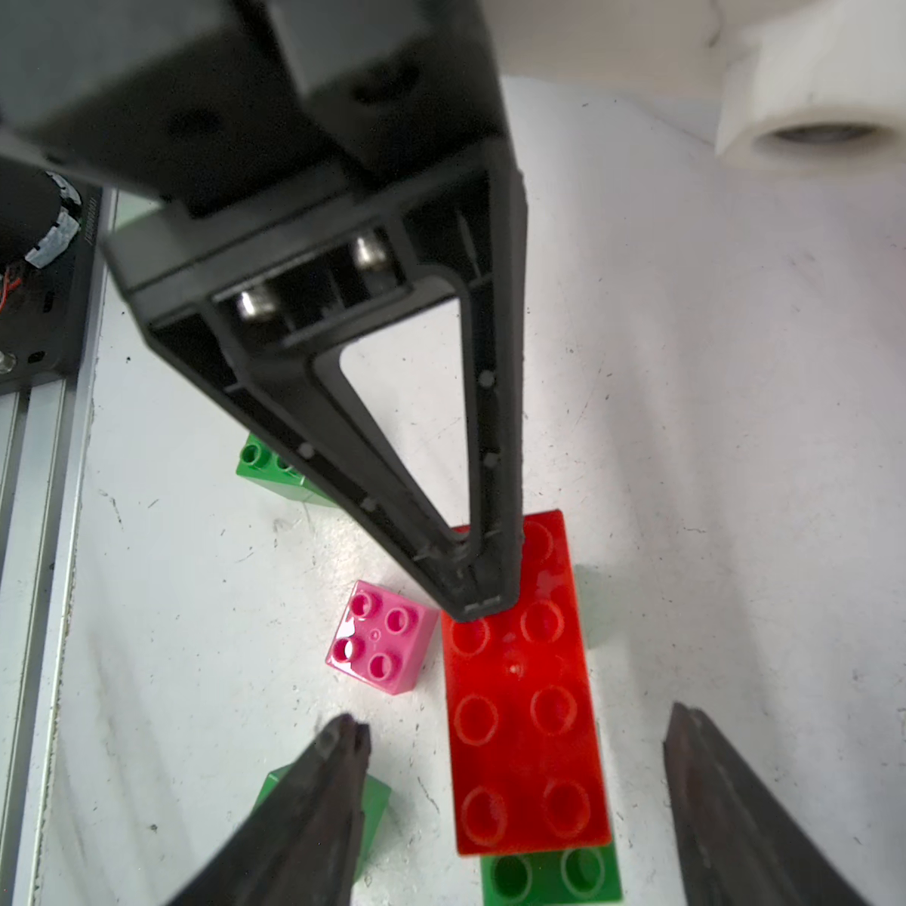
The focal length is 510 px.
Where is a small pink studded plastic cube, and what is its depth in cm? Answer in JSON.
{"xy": [379, 646], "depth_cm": 19.4}
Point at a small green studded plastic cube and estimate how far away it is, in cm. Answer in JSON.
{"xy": [570, 876], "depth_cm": 10.4}
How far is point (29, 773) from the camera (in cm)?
21.9
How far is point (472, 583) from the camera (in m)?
0.105
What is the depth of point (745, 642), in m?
0.193
